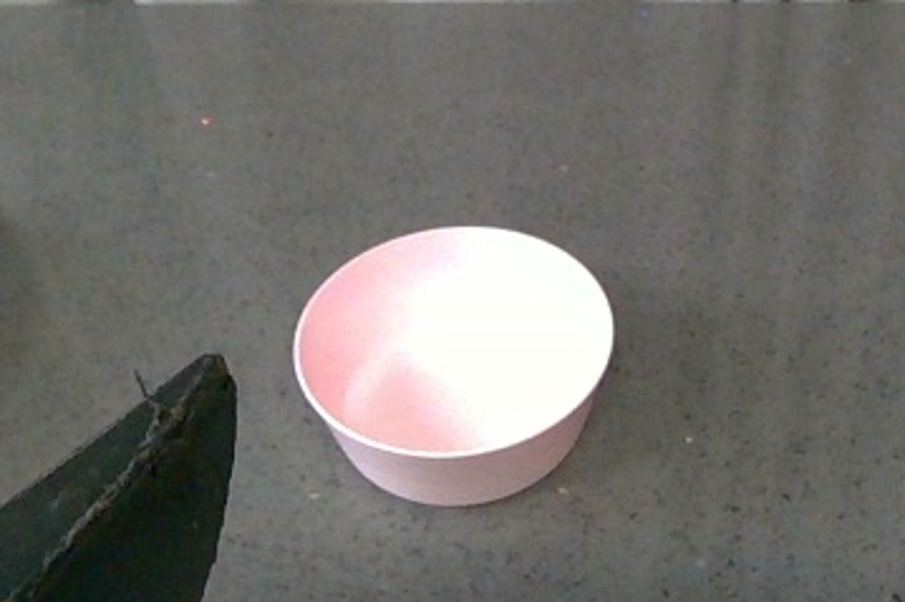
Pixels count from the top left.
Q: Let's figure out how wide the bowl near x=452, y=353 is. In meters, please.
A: around 0.121 m
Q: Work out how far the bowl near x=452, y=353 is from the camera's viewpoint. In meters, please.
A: around 0.437 m
